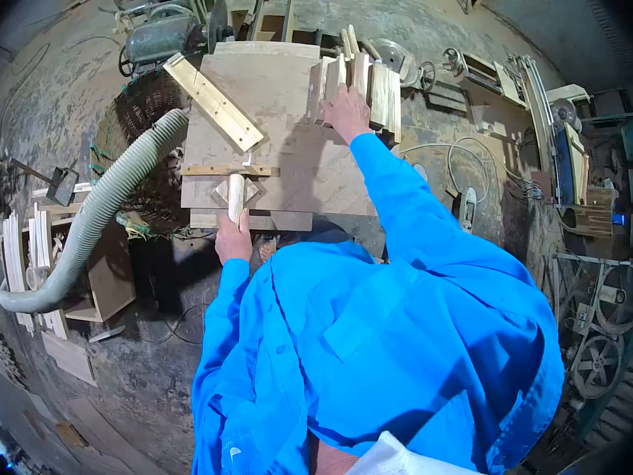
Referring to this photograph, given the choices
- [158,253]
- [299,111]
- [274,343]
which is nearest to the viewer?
[274,343]

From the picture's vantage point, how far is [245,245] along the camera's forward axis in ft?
1.86

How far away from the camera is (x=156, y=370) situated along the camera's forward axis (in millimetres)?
1389

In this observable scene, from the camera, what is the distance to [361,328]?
0.742ft

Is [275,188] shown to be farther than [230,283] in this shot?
Yes

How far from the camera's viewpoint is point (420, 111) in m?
1.56

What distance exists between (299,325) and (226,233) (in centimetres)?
35.4

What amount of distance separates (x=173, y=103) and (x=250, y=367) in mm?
1348

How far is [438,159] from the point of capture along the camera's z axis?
163.2cm

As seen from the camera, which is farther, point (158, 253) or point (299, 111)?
point (158, 253)

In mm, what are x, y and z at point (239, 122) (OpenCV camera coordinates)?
(-201, -303, 569)

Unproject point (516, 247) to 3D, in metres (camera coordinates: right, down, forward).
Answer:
(2.018, 0.091, 1.837)

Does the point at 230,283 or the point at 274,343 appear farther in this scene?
the point at 230,283

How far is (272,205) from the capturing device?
622 mm

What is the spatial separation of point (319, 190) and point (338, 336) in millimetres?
468

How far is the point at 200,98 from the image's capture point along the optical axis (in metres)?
0.54

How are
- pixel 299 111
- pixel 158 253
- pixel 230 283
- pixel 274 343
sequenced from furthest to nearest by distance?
pixel 158 253
pixel 299 111
pixel 230 283
pixel 274 343

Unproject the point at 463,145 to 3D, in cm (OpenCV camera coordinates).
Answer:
(123.4, -76.7, 167.0)

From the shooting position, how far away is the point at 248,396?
0.22 m

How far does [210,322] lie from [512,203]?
254.7 cm

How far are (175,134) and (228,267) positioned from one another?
598mm

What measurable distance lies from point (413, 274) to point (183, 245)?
4.687ft

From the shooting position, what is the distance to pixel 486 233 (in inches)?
69.34
